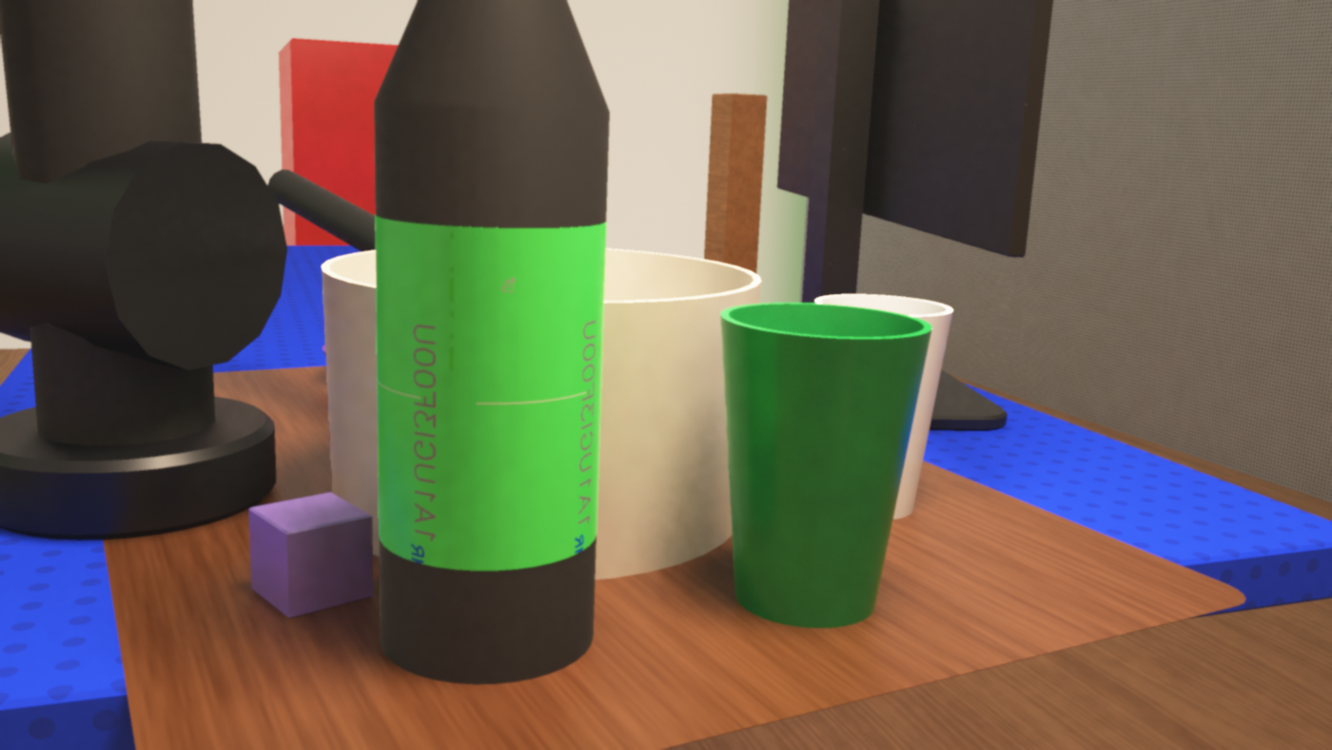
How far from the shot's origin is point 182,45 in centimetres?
49.3

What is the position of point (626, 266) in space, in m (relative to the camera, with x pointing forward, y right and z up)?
(0.621, -0.021, 0.059)

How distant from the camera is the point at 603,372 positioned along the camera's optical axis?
44.6cm

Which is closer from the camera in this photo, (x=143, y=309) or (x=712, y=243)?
(x=143, y=309)

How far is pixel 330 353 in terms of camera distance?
1.616ft

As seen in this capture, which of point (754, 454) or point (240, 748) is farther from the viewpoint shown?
point (754, 454)

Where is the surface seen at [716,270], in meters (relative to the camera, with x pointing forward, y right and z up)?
(0.582, 0.026, 0.053)

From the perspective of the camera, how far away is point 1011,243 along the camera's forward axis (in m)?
0.533

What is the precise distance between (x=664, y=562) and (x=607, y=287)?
195 mm

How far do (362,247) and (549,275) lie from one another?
0.308m

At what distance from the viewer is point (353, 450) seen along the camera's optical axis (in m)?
0.482

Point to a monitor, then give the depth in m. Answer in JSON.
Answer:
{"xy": [913, 136], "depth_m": 0.674}

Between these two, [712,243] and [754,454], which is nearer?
[754,454]

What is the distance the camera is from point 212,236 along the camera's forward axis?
1.637 feet

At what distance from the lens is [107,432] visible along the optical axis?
0.499m

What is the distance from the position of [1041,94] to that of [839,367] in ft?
0.676

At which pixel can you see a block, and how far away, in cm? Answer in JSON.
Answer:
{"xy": [311, 553], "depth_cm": 41.9}

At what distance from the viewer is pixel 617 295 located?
2.051 ft

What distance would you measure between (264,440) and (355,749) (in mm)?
235
